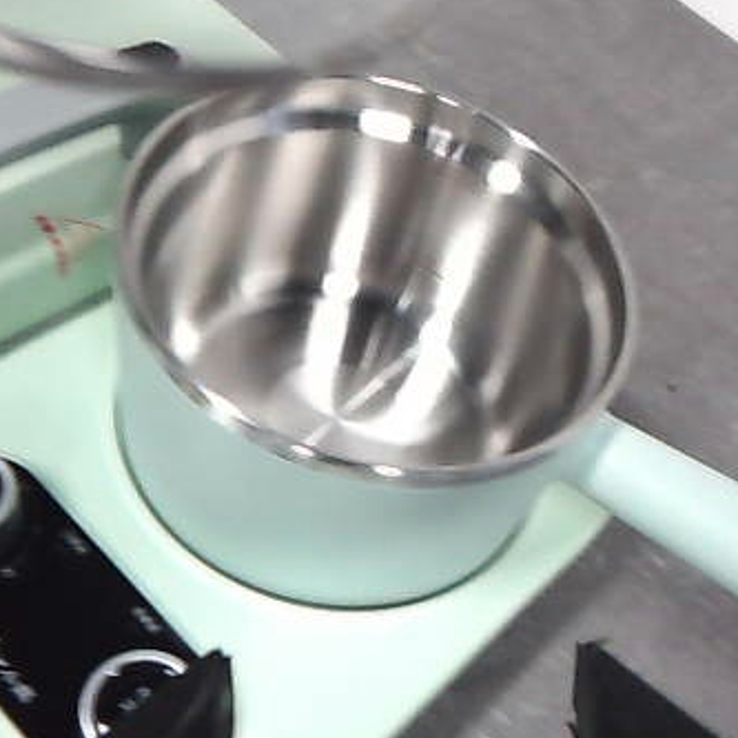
Right now, the steamer at pixel (371,293) is 26.0 cm from the gripper tips.
